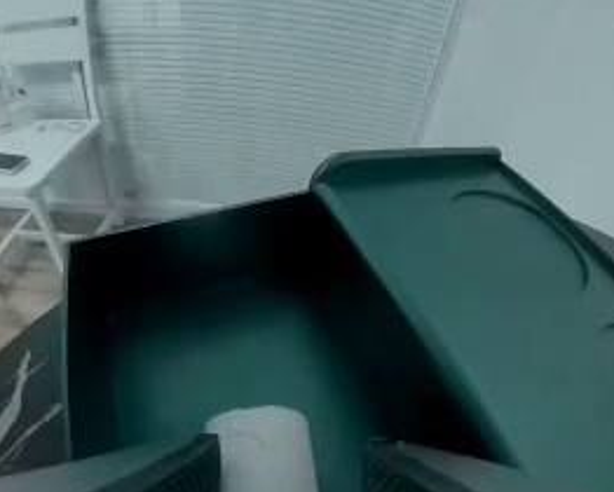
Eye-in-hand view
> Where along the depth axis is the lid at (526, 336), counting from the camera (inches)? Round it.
Approximately 5 in.
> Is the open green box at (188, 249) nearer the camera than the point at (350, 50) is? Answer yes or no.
Yes.
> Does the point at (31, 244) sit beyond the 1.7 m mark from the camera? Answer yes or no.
No.
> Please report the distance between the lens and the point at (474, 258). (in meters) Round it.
Approximately 0.16 m.
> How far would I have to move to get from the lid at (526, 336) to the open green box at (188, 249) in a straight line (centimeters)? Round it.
Approximately 16 cm.
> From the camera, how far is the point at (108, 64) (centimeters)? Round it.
Approximately 90 cm.
